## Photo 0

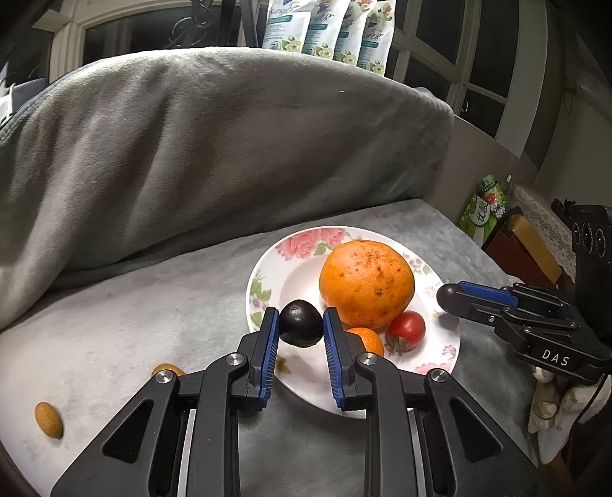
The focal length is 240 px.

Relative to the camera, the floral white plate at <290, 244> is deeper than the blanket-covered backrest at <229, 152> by 3.1 cm.
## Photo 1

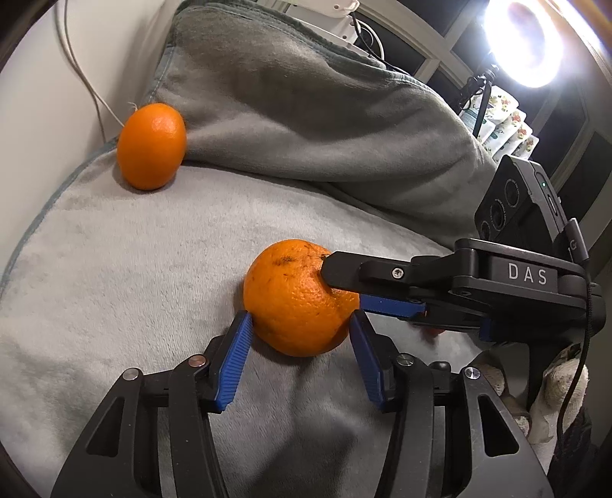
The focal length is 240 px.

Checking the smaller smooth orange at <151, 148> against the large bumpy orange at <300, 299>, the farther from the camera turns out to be the smaller smooth orange.
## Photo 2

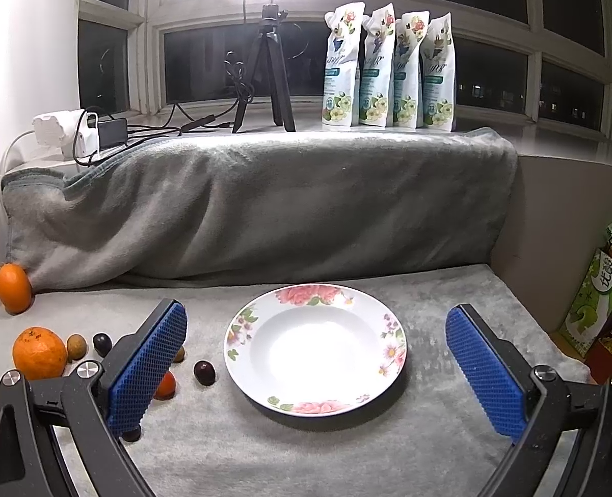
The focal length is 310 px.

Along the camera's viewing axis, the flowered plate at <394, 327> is 31.4 cm out.
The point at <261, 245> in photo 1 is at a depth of 18.8 cm.
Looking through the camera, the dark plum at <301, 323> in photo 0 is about 11.3 cm away.
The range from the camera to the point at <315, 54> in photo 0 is 30.6 cm.
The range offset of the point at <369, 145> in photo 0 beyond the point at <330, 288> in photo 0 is 9.6 cm.
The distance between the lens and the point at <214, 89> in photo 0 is 13.6 cm.
